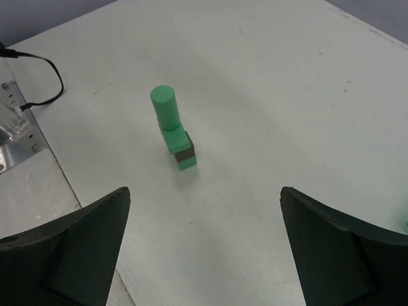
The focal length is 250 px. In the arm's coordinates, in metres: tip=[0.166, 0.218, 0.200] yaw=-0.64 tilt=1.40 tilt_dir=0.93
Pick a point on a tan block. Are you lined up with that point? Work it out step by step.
Tan block: at (185, 153)
Where the gripper would land if it went straight down: (211, 250)
Error right in the picture ≈ -0.036 m
Error up in the picture ≈ 0.123 m
Picture right, in the arm's axes = (cos(yaw), sin(yaw)) = (cos(-0.64), sin(-0.64)) = (0.802, -0.597)
Picture up, in the arm's axes = (-sin(yaw), cos(yaw)) = (0.597, 0.802)
Move = error right × picture right + error up × picture up = -0.036 × (0.802, -0.597) + 0.123 × (0.597, 0.802) = (0.045, 0.120) m
New position = tip + move = (0.166, 0.218) + (0.045, 0.120) = (0.211, 0.338) m
Length of the move = √(0.045² + 0.120²) = 0.128 m
Lined up (within 0.02 m)? 0.128 ≥ 0.02, so no
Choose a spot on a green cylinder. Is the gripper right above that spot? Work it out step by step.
Green cylinder: at (164, 105)
Where the gripper would land if it went straight down: (211, 250)
Error right in the picture ≈ -0.054 m
Error up in the picture ≈ 0.143 m
Picture right, in the arm's axes = (cos(yaw), sin(yaw)) = (cos(-0.64), sin(-0.64)) = (0.802, -0.597)
Picture up, in the arm's axes = (-sin(yaw), cos(yaw)) = (0.597, 0.802)
Move = error right × picture right + error up × picture up = -0.054 × (0.802, -0.597) + 0.143 × (0.597, 0.802) = (0.042, 0.147) m
New position = tip + move = (0.166, 0.218) + (0.042, 0.147) = (0.208, 0.365) m
Length of the move = √(0.042² + 0.147²) = 0.153 m
Lined up (within 0.02 m)? 0.153 ≥ 0.02, so no
